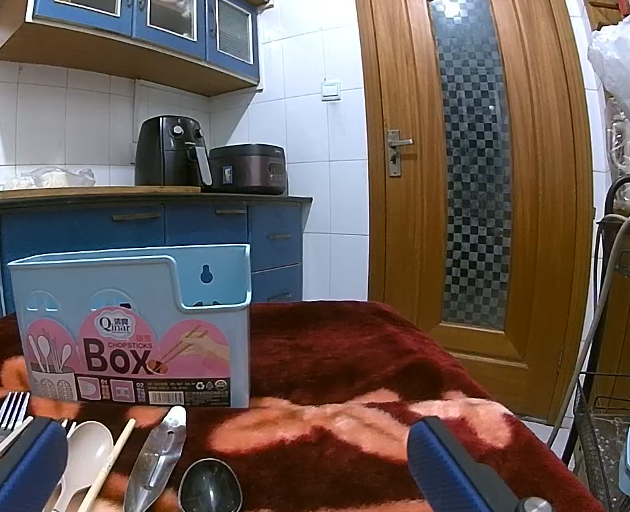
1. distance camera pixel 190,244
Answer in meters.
About 1.147 m
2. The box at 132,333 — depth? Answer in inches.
About 10.4 in
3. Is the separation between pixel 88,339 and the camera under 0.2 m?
Nope
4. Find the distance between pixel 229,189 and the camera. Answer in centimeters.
About 155.2 cm
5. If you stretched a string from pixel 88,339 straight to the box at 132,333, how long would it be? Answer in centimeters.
About 3.7 cm
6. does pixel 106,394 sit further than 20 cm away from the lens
Yep
